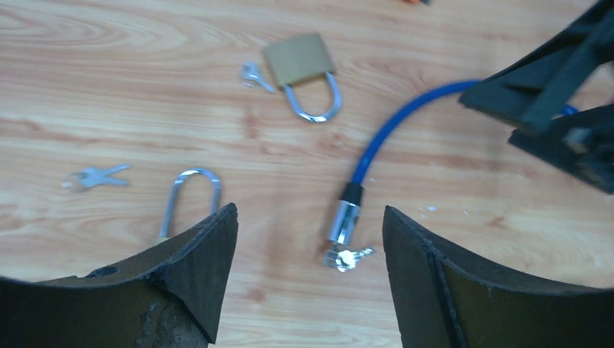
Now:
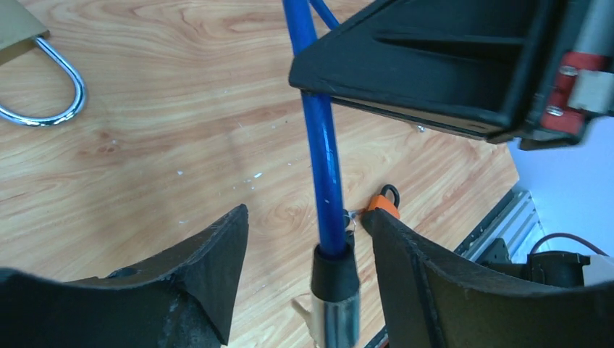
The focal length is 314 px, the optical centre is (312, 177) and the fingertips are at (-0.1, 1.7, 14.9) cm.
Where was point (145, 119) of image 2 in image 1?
[365, 136]
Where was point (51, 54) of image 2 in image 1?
[331, 83]
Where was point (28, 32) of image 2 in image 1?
[326, 70]
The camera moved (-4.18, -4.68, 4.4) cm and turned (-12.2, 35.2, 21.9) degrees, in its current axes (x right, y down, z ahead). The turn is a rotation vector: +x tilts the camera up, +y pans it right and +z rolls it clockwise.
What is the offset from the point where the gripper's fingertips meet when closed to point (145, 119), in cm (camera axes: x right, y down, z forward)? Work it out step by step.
Same point in image 1: (365, 136)
Lens distortion: small
With the camera's turn undone = (365, 136) rotated by (12.2, -35.2, -21.9) degrees = (124, 77)
Parallax in y = 77 - 119 = -42 px
Pixels from centre = 77 - 177 = -100 px
Depth = (focal length × move down - pixels from centre × move ahead) / parallax = (314 × (-4.68) - (-100) × 4.4) / (-42) = (-1469.52 - (-440)) / (-42) = -1029.52 / (-42) = 24.5 cm
Right of the camera ≈ -13.2 cm
Down from the camera ≈ -4.5 cm
Offset = (right, down, depth) - fingertips = (-13.2, -4.5, 24.5) - (-0.1, 1.7, 14.9) = (-13.1, -6.2, 9.6) cm
Would closing now pinch that exact spot? no
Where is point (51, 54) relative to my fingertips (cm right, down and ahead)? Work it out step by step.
Same point in image 1: (331, 83)
Lens distortion: small
With the camera's turn undone = (331, 83) rotated by (12.2, -35.2, -21.9) degrees = (41, 16)
Parallax in y = 16 - 54 = -38 px
Pixels from centre = 16 - 177 = -161 px
Depth = (focal length × move down - pixels from centre × move ahead) / parallax = (314 × (-4.68) - (-161) × 4.4) / (-38) = (-1469.52 - (-708.4)) / (-38) = -761.12 / (-38) = 20.0 cm
Right of the camera ≈ -16.9 cm
Down from the camera ≈ -7.9 cm
Offset = (right, down, depth) - fingertips = (-16.9, -7.9, 20.0) - (-0.1, 1.7, 14.9) = (-16.8, -9.6, 5.1) cm
Would closing now pinch that exact spot? no
